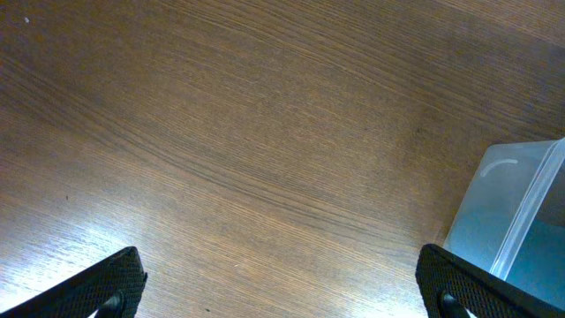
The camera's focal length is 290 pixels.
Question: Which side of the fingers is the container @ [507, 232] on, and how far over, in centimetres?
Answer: Close to 16.5 cm right.

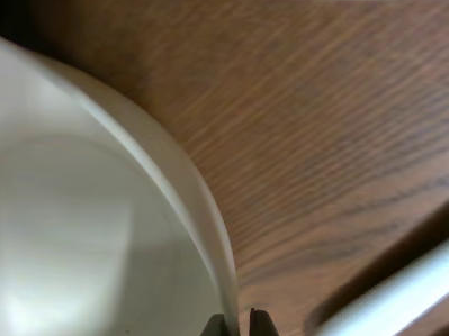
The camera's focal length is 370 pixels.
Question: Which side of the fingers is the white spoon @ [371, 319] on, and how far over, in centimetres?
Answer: Close to 5.4 cm right.

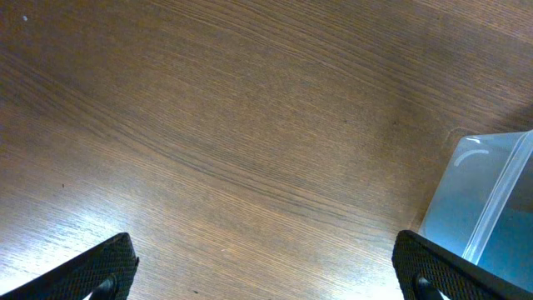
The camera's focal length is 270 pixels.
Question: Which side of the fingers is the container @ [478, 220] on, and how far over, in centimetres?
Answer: Close to 16.5 cm right.

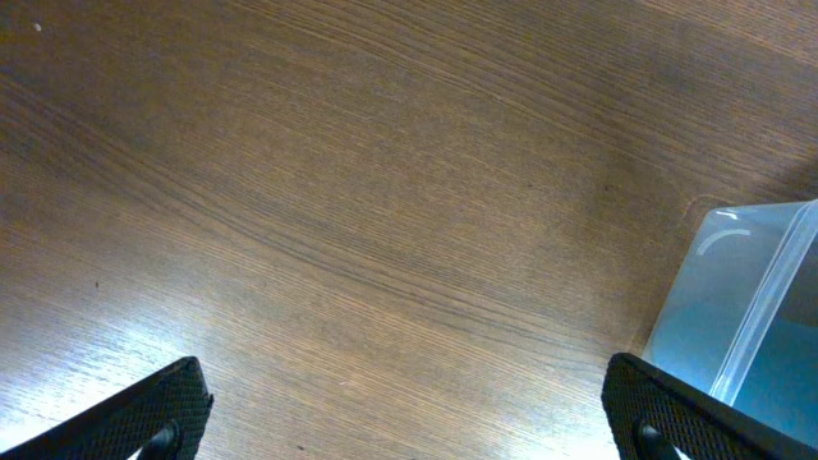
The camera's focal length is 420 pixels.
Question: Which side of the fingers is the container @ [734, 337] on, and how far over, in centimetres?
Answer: Close to 16.6 cm right.

